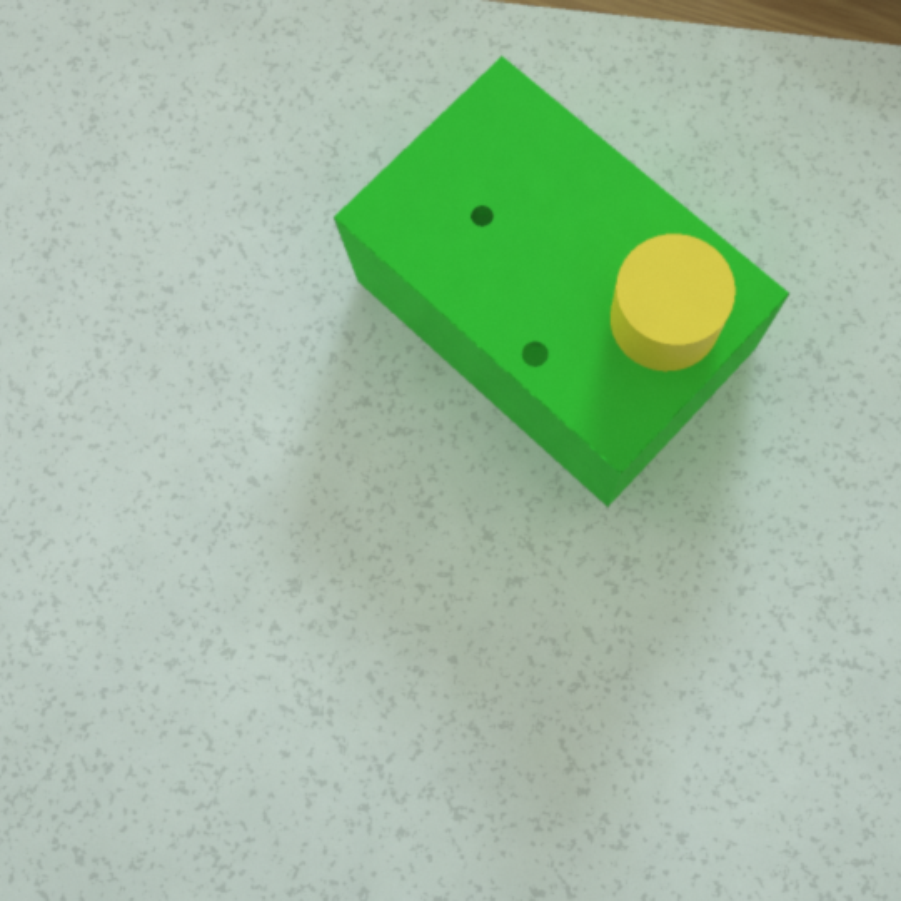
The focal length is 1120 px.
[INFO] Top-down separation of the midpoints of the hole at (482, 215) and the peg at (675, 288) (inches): 3
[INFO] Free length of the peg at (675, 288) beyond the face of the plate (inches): 1
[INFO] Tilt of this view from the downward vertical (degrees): 14
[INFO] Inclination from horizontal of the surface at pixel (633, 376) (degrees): 0
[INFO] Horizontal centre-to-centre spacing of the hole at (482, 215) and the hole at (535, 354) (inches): 2
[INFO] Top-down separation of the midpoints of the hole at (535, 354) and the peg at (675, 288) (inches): 2
